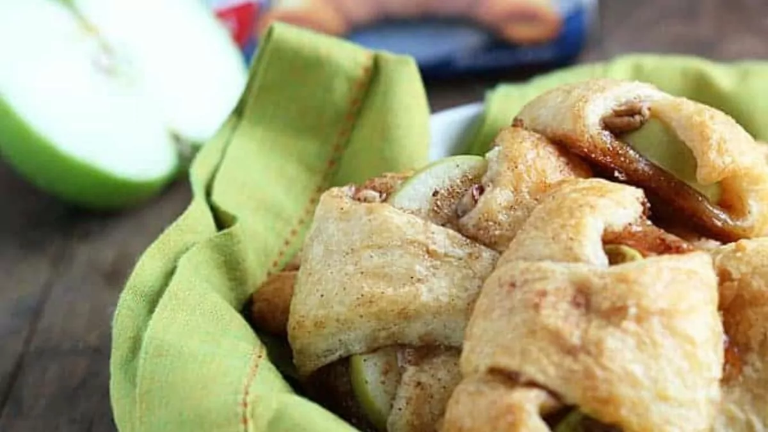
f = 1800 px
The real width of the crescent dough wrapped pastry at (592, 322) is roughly 57 mm.
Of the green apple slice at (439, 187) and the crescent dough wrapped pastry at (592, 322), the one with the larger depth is the green apple slice.
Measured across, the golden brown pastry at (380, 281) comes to 51 mm.
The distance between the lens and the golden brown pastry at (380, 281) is 430 mm.
